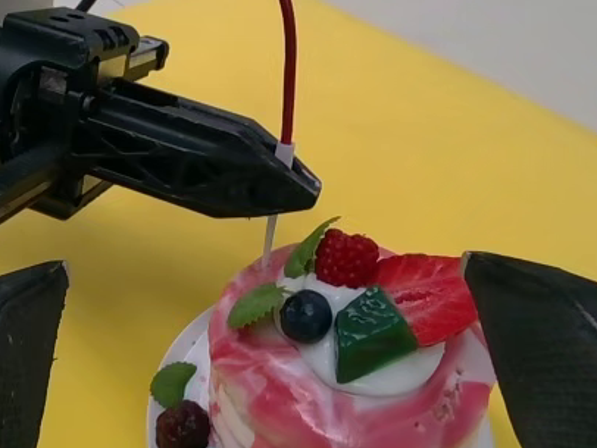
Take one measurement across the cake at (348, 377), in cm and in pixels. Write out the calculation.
Actual size ≈ 8.1 cm
Endpoints: (213, 314), (476, 437)
Size in the image = √((476 - 213)² + (437 - 314)²) = 290 px
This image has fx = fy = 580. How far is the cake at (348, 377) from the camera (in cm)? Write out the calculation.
Depth = focal length · actual size / size in the image = 580 · 8.1 / 290 = 16.2 cm
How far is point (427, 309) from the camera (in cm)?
15.9
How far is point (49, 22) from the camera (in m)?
0.167
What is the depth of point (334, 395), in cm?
15.3
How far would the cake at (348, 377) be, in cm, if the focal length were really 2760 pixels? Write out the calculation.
Depth = focal length · actual size / size in the image = 2760 · 8.1 / 290 = 77.1 cm
